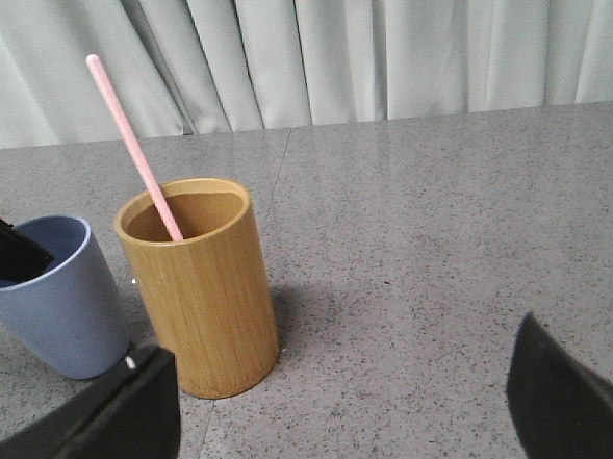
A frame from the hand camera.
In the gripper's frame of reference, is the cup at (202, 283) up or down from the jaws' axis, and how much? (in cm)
down: 5.9
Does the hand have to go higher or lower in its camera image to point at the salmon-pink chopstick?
up
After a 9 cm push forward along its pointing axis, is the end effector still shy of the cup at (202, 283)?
yes
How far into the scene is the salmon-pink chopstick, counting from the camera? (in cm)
31.2
